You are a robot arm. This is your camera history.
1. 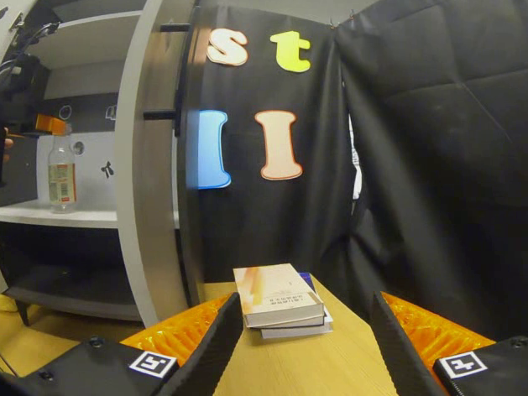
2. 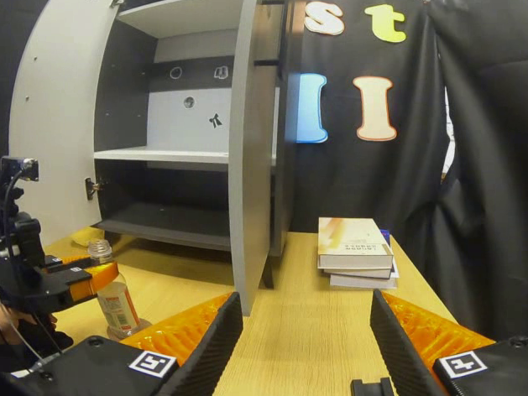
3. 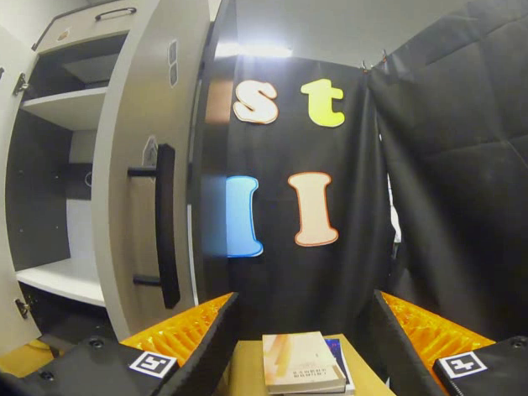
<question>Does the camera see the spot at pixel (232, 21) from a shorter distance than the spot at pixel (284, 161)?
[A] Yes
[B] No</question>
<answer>[A] Yes</answer>
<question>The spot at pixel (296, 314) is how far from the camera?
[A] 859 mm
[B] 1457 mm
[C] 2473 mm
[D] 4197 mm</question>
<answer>[A] 859 mm</answer>
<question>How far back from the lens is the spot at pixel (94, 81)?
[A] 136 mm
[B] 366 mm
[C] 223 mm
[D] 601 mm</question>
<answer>[D] 601 mm</answer>
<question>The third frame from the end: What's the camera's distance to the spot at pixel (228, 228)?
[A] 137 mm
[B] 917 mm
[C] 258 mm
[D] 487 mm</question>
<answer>[B] 917 mm</answer>
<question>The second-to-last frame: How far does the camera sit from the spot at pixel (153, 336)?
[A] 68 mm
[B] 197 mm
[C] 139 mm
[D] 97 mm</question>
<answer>[D] 97 mm</answer>
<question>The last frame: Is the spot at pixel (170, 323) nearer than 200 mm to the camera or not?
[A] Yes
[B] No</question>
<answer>[A] Yes</answer>
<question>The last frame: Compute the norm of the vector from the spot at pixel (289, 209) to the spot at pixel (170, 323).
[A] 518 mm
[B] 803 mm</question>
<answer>[B] 803 mm</answer>
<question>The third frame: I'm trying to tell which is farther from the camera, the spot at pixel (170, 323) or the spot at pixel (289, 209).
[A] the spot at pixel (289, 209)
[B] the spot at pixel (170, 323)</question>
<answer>[A] the spot at pixel (289, 209)</answer>
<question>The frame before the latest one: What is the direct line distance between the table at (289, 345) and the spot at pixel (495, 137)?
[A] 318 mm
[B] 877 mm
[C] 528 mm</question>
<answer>[B] 877 mm</answer>
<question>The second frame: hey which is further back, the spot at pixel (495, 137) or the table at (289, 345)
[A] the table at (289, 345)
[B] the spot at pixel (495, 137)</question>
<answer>[B] the spot at pixel (495, 137)</answer>
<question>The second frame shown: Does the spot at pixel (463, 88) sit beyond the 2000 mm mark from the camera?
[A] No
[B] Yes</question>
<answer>[A] No</answer>
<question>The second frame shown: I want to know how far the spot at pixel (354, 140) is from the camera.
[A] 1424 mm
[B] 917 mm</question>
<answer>[B] 917 mm</answer>
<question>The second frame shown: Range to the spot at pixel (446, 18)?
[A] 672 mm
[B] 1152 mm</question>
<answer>[A] 672 mm</answer>
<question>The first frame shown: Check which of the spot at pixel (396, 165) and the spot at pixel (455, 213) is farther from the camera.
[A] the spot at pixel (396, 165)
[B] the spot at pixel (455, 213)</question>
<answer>[A] the spot at pixel (396, 165)</answer>
